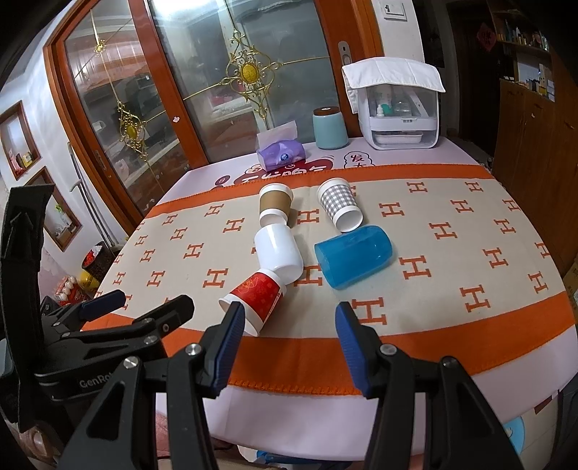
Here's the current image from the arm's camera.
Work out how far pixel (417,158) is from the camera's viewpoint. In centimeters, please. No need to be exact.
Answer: 53 cm.
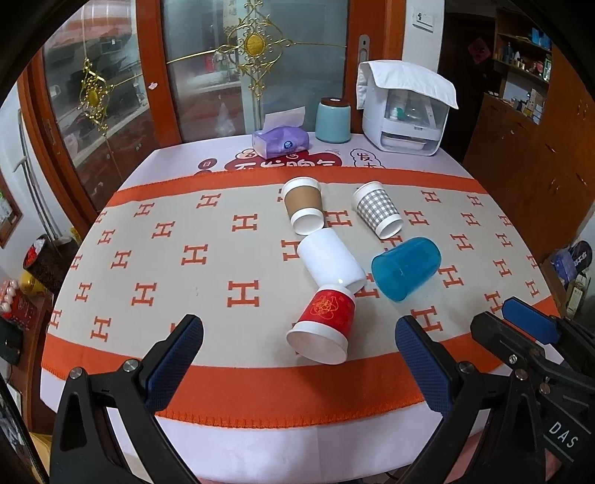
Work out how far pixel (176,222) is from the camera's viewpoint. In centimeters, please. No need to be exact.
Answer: 42 cm.
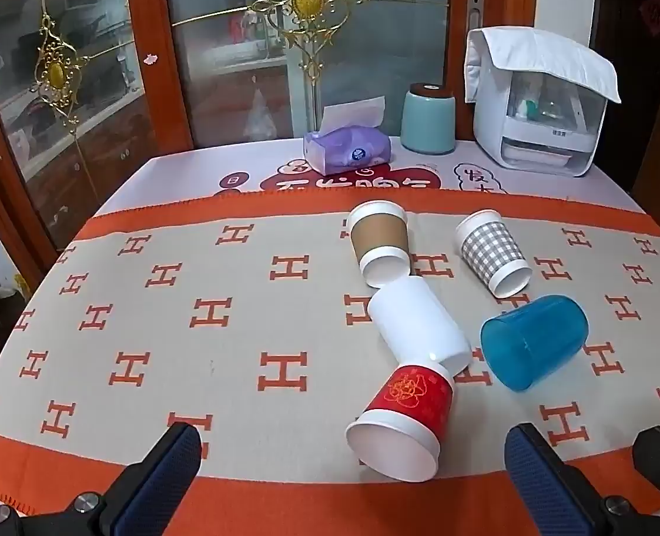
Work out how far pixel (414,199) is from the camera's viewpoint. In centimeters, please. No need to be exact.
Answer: 55 cm.
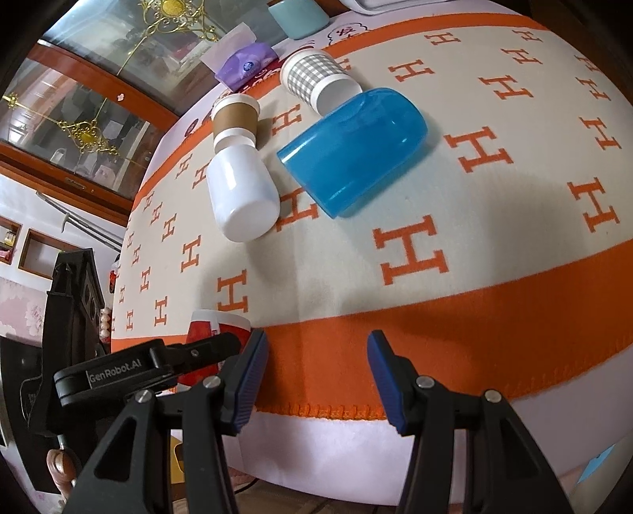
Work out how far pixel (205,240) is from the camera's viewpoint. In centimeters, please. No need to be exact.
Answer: 28 cm.
